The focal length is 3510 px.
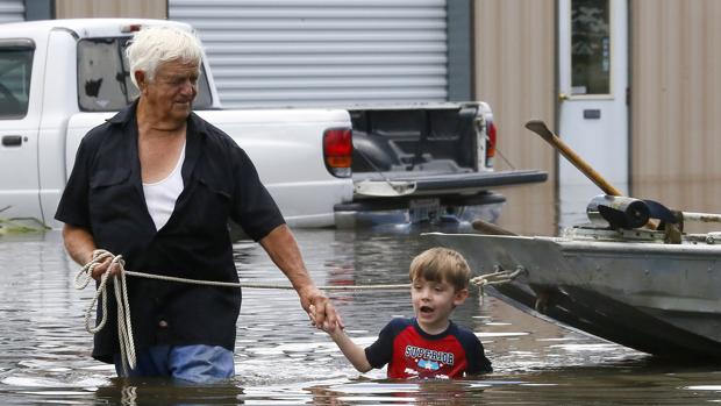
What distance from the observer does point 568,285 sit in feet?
44.3

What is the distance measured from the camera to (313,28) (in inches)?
1652

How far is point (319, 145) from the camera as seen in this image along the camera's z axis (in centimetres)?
2641

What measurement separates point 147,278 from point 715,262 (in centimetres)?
254

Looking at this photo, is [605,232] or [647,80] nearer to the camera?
[605,232]

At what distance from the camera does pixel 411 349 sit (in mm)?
12664

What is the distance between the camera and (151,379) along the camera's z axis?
11.9 metres

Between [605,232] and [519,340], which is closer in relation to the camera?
[605,232]

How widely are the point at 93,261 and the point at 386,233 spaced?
1635 centimetres

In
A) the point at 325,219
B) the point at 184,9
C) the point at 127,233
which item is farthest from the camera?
the point at 184,9

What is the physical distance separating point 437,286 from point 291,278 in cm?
89

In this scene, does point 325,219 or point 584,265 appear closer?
point 584,265

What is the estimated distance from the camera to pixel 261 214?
462 inches

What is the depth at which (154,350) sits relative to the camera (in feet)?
38.3

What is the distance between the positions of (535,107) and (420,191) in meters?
15.0

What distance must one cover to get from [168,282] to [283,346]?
4487 mm

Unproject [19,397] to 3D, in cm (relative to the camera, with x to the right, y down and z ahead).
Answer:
(-122, 70, 1259)

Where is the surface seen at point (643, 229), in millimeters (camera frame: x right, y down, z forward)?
(1076, 102, 13336)

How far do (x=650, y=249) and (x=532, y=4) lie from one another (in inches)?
1160

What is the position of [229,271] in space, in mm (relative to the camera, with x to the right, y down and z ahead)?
(-442, 232, 11852)

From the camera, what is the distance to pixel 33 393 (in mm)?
12828

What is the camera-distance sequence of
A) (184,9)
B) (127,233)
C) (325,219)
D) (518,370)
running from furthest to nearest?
(184,9), (325,219), (518,370), (127,233)

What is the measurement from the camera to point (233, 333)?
11766mm
